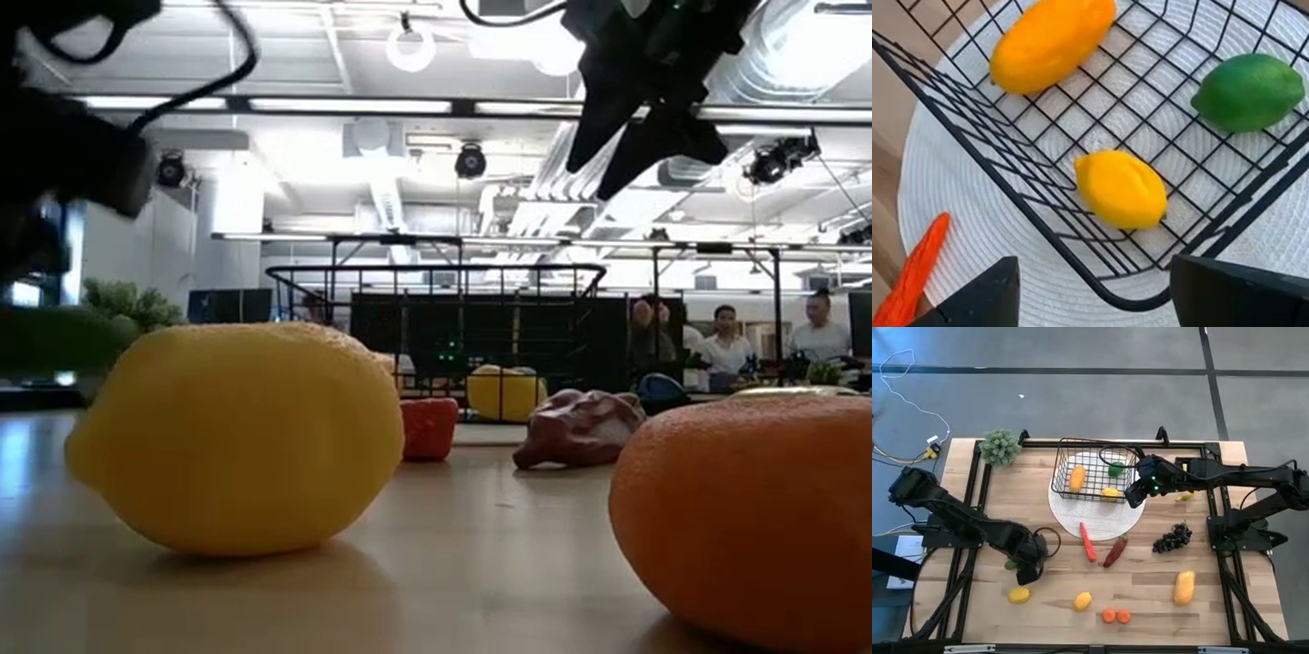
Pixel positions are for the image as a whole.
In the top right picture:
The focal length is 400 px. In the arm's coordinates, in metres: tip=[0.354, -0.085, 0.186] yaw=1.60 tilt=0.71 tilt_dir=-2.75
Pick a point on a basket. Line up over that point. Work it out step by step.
Basket: pixel (1029, 142)
Going straight down, the gripper lands at: (1132, 293)
Error right in the picture ≈ -0.096 m
Error up in the picture ≈ 0.137 m
Picture right, in the arm's axes = (cos(yaw), sin(yaw)) = (cos(1.60), sin(1.60)) = (-0.029, 1.000)
Picture up, in the arm's axes = (-sin(yaw), cos(yaw)) = (-1.000, -0.029)
Move = error right · picture right + error up · picture up = -0.096 · (-0.029, 1.000) + 0.137 · (-1.000, -0.029) = (-0.134, -0.100) m
New position = tip + move = (0.354, -0.085) + (-0.134, -0.100) = (0.220, -0.185) m
Length of the move = √((-0.134)² + (-0.100)²) = 0.167 m
Lined up to begin with (within 0.02 m)? 0.167 ≥ 0.02, so no
